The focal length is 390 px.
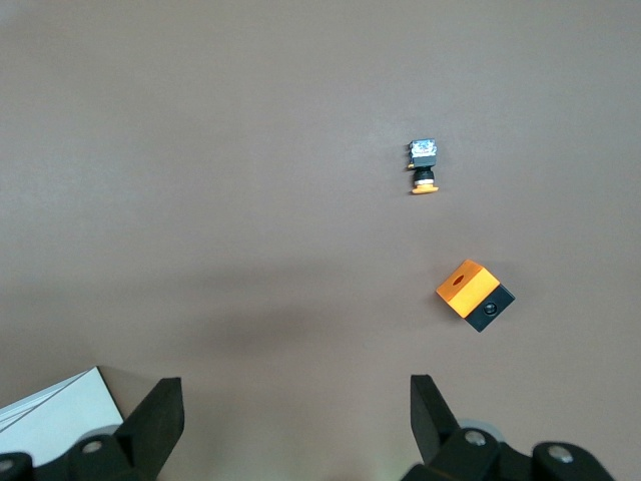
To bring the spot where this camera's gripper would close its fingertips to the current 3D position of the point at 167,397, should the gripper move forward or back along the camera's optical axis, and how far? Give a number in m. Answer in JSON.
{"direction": "back", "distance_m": 0.020}

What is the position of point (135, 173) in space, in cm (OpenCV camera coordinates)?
(-30.2, -11.0, 62.2)

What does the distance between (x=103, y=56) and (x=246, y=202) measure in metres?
0.319

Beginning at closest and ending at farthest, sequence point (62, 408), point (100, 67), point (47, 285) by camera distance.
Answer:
point (62, 408) → point (100, 67) → point (47, 285)

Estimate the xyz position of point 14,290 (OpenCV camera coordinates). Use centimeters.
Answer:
(-52.8, 8.2, 65.7)

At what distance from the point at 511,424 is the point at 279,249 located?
48.3 centimetres

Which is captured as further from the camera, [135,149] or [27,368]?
[27,368]

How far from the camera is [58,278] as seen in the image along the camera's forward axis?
650mm

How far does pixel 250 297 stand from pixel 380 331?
0.219 meters

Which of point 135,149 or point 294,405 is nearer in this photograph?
point 135,149

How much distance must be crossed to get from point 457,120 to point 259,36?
32.5 cm

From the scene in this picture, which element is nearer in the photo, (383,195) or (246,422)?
(383,195)

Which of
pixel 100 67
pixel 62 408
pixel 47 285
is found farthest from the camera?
pixel 47 285

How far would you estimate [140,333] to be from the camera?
655mm

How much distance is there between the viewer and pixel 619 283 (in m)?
0.602

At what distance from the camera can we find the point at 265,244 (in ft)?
2.049

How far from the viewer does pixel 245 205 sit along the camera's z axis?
0.619 m

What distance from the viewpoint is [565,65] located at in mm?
567

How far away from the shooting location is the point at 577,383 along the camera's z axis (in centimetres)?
62.6

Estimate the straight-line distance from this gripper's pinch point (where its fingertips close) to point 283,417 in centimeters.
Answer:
55.6

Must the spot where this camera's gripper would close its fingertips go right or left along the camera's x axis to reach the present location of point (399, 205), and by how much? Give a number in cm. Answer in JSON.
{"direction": "right", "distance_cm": 13.0}

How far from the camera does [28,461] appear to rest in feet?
0.340

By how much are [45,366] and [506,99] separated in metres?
0.879

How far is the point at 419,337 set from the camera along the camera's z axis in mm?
631

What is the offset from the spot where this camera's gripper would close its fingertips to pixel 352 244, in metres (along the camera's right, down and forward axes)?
(0.057, -0.057, 0.453)

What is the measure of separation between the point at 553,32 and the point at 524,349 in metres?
0.485

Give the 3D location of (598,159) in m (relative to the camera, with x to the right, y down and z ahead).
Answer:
(0.417, -0.124, 0.581)
